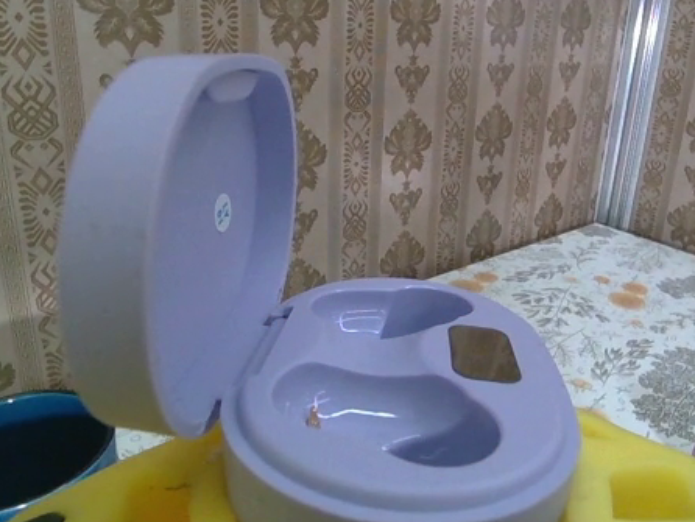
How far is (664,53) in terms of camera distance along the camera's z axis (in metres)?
0.815

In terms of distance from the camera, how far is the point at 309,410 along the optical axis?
71 mm

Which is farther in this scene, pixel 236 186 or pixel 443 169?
pixel 443 169

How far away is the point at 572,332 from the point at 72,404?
0.450 metres

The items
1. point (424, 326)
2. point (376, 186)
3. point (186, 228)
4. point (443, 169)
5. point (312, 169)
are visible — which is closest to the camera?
point (186, 228)

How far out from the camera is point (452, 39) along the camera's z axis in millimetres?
634

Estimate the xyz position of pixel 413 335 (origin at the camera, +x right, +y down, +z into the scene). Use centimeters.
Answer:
(0.9, 1.0, 8.2)

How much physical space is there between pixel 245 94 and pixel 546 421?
55mm

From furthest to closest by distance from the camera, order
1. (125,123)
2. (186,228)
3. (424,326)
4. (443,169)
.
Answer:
(443,169), (424,326), (186,228), (125,123)

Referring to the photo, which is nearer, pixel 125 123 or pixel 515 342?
pixel 125 123

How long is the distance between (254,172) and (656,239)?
0.936 metres

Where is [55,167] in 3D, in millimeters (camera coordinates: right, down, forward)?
(-210, -68, 449)

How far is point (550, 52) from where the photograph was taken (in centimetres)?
73.8

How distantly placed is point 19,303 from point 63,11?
21.2cm

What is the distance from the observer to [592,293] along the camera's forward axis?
678 mm

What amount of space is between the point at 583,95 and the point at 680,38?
0.518 ft

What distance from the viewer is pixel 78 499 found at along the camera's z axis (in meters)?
0.068

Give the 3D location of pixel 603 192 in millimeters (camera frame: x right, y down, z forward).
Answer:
(400, -107, 915)

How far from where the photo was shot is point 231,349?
8.0 cm

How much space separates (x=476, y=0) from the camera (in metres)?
0.635

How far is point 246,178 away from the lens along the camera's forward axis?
0.305 ft

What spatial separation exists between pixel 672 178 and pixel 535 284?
331 millimetres
